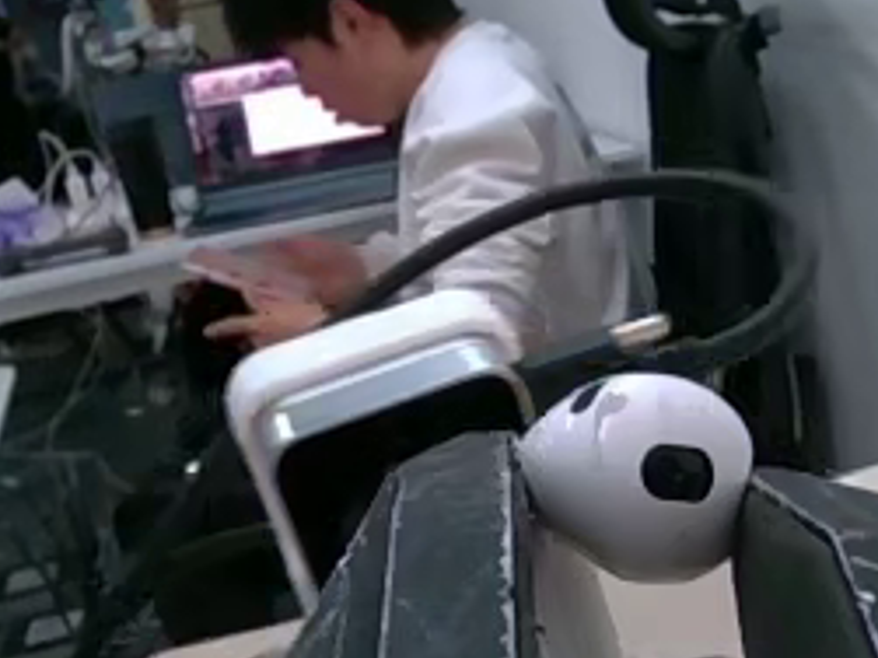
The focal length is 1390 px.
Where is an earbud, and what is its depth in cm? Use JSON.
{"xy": [641, 460], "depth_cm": 9.8}
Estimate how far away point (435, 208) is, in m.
1.392
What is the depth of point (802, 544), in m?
0.083
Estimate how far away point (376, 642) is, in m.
0.070
